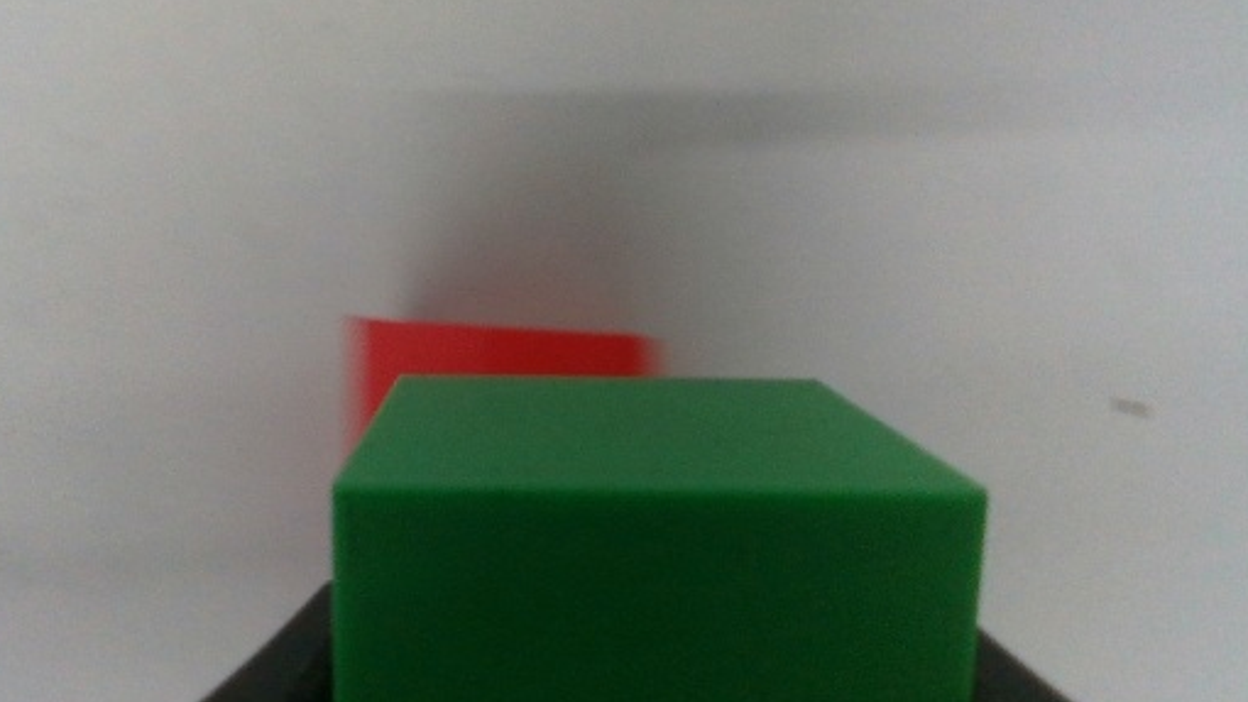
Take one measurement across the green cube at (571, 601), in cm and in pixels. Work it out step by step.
Physical size ≈ 5.5 cm
Edges: (334, 601), (975, 601)
Size in pixels = 975 − 334 = 641 px
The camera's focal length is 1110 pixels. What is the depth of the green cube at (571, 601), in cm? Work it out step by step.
Depth = focal length × physical size ÷ size in pixels = 1110 × 5.5 ÷ 641 = 9.5 cm
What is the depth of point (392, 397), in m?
0.143
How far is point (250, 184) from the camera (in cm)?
23.0
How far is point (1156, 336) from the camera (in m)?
0.236
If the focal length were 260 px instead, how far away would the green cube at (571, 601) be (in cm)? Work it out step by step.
Depth = focal length × physical size ÷ size in pixels = 260 × 5.5 ÷ 641 = 2.2 cm
